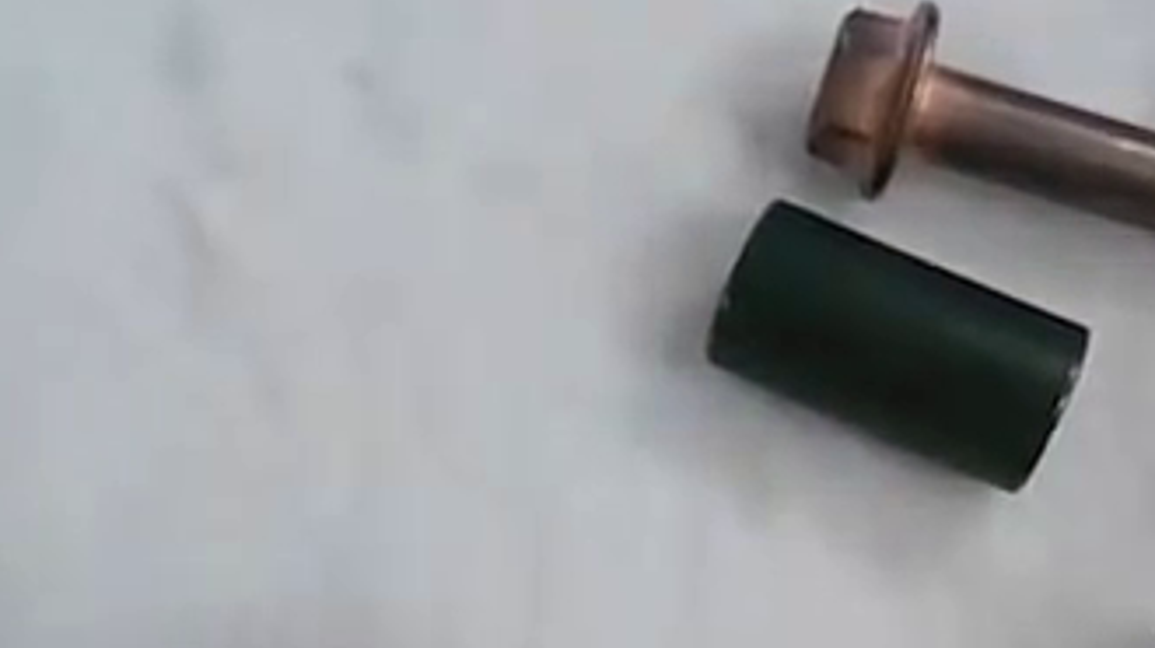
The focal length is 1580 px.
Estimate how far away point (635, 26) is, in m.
0.180
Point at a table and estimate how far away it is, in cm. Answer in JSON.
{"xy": [64, 173], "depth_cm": 17.8}
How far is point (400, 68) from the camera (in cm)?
18.0
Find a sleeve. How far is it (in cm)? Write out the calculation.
Pixel: (901, 348)
Edges: (728, 276), (1060, 416)
Size in the image = √((1060 - 728)² + (416 - 276)²) = 360 px
Actual size ≈ 3.5 cm
Depth = focal length · actual size / size in the image = 1580 · 3.5 / 360 = 15.4 cm
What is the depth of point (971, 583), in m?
0.160
